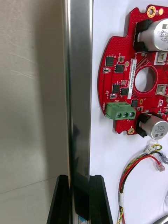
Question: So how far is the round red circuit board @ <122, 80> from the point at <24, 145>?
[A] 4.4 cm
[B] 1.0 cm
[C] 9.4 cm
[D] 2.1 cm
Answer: C

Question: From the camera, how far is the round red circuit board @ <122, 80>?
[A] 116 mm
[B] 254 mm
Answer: A

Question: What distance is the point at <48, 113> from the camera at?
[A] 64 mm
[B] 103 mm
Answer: B

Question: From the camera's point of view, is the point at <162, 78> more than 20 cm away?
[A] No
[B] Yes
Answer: A

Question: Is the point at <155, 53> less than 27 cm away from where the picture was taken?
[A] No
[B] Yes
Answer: B

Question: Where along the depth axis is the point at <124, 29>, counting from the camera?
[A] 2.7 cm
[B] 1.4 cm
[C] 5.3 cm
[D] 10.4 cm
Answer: D

